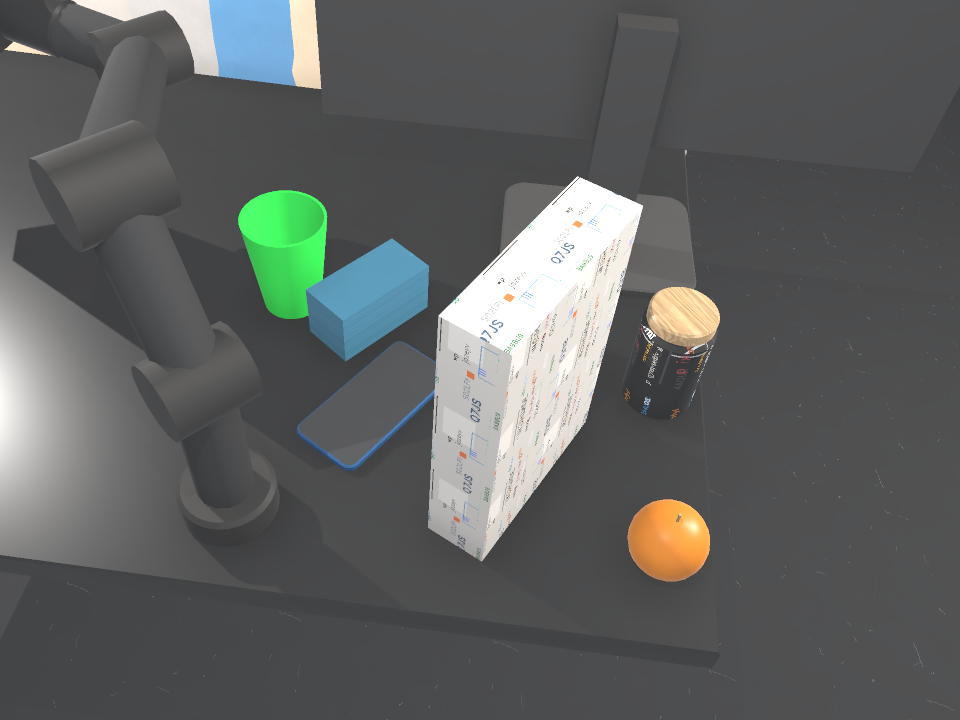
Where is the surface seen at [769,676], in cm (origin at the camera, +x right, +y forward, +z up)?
(45.3, 138.5, -49.5)

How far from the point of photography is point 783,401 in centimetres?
175.5

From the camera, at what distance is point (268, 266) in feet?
2.79

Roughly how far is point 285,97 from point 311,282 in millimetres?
406

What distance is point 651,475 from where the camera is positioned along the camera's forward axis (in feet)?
2.69

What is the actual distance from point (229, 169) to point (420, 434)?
0.45m

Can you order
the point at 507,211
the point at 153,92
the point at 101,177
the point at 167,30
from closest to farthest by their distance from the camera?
the point at 101,177
the point at 153,92
the point at 167,30
the point at 507,211

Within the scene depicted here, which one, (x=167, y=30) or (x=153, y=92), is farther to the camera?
(x=167, y=30)

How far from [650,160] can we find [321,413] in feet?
1.87

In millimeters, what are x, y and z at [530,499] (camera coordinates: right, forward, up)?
(45, 793, -125)

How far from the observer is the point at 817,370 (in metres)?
1.82

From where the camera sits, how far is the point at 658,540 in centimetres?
71.1

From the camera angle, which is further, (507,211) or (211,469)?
(507,211)

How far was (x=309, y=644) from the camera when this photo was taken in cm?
136.7

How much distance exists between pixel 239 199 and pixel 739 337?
1179 mm

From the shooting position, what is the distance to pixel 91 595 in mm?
1394

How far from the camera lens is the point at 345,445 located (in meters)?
0.81
